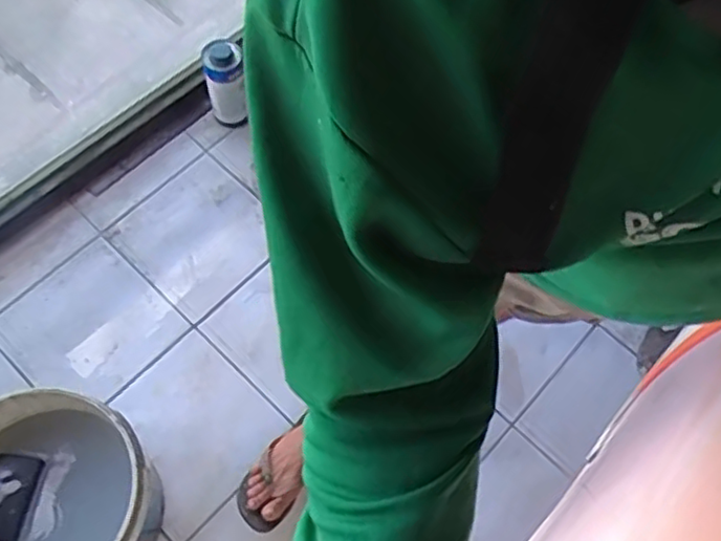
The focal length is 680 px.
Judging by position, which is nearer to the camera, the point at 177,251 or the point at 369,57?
the point at 369,57

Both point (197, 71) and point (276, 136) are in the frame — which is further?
point (197, 71)

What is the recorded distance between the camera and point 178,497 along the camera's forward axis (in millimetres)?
1295

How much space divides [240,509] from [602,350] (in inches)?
33.52

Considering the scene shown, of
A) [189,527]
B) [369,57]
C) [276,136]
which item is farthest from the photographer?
[189,527]

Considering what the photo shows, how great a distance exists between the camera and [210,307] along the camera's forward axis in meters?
1.440

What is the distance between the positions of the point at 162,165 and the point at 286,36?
1.351 m

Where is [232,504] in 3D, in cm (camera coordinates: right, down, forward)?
(-23.7, 43.2, 126.0)

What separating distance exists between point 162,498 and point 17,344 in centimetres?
46.3

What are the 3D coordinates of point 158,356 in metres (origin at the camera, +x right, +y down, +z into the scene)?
(-0.415, 0.178, 1.407)

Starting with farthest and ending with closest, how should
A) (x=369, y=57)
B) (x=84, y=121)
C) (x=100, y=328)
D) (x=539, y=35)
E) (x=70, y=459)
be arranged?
(x=84, y=121) > (x=100, y=328) > (x=70, y=459) > (x=369, y=57) > (x=539, y=35)

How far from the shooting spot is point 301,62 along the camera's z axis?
0.819 ft

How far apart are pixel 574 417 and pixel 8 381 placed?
1.203m

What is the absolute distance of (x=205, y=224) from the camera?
1525mm

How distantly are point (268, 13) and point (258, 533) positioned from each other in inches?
44.87

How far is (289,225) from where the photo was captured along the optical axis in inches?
11.70

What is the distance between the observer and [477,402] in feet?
1.205

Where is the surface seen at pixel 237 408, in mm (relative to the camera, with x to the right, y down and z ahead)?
(-251, 281, 1391)

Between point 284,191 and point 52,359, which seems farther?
point 52,359

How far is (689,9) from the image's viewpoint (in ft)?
0.687

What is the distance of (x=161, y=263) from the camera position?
1505 millimetres

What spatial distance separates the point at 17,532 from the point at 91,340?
0.458 meters

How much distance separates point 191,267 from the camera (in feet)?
4.892
